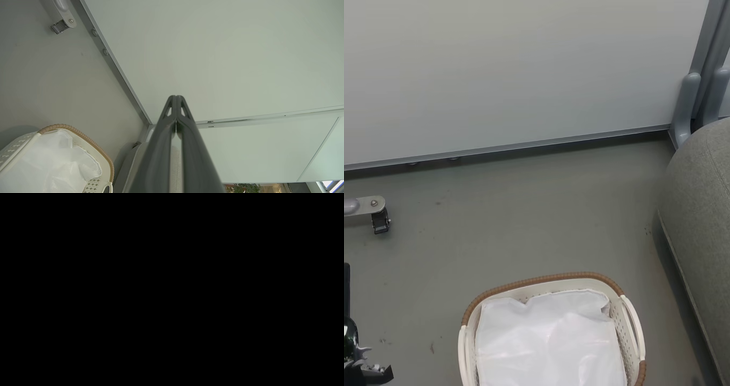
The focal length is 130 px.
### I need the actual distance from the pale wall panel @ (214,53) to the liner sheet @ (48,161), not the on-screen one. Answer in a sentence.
It's about 73.2 centimeters.

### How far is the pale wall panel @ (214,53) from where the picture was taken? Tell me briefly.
Roughly 61.8 centimeters from the viewpoint.

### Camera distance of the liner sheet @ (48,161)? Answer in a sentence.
That's 35.2 centimeters.

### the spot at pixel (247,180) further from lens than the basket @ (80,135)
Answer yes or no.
yes

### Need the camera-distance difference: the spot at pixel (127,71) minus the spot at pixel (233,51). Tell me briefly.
Around 11.9 centimeters deeper.

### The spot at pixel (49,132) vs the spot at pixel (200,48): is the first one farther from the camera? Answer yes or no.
no

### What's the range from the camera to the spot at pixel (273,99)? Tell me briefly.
Close to 72.4 centimeters.

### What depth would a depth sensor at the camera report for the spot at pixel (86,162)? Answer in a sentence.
That's 45.4 centimeters.

